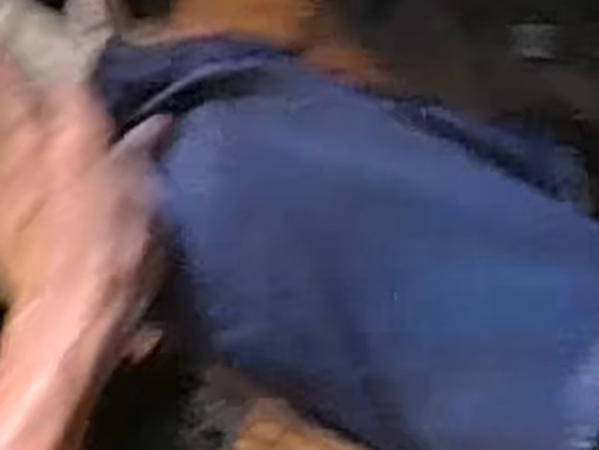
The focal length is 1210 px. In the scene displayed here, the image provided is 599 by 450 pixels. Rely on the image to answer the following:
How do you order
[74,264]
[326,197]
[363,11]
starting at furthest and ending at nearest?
[363,11] → [326,197] → [74,264]

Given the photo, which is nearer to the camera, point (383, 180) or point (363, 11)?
point (383, 180)

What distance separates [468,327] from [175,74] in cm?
21.0

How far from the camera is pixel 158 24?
995 mm

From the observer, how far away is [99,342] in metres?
0.534

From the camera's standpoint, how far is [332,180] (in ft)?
2.082

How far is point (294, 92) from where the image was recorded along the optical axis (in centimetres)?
66.6

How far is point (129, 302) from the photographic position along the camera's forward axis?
1.852 feet

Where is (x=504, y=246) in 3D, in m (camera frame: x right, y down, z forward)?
(0.108, 0.011, 0.637)

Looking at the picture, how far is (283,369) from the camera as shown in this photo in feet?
2.044

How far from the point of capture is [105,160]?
0.602m

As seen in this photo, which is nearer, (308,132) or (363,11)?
(308,132)

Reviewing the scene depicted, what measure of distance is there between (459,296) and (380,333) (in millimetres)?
45

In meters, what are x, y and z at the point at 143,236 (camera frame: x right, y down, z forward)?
(-0.076, 0.006, 0.589)

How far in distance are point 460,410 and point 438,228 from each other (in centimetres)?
9.5

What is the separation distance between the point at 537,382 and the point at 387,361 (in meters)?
0.079

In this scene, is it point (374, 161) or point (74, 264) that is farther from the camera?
point (374, 161)

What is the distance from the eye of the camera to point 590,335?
2.067ft

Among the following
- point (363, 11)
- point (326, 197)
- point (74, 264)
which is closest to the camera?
point (74, 264)

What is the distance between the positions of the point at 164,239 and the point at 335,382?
0.114 meters

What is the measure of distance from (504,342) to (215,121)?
0.193 m

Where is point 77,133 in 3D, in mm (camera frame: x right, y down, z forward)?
(-109, -45, 599)

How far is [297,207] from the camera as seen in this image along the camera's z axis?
0.631 m
